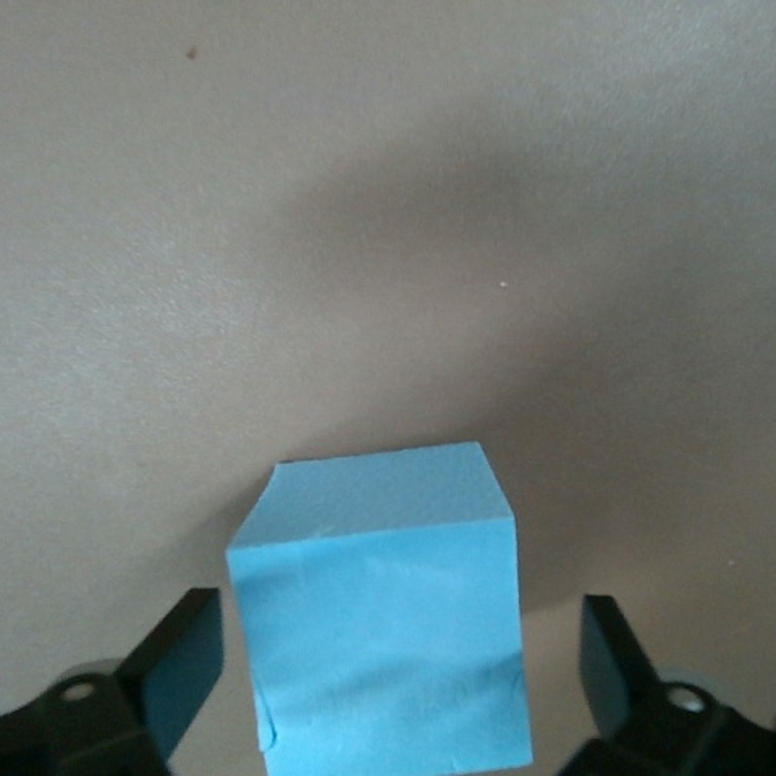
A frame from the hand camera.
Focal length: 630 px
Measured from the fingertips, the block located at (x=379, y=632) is 4cm away.
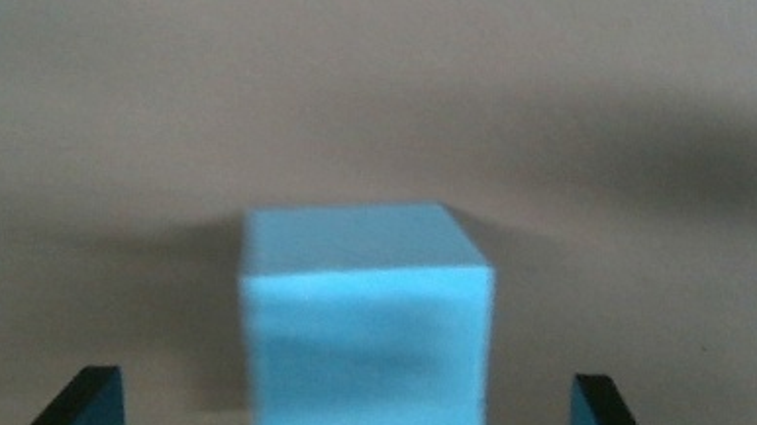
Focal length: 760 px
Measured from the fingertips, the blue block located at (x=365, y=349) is 2cm away.
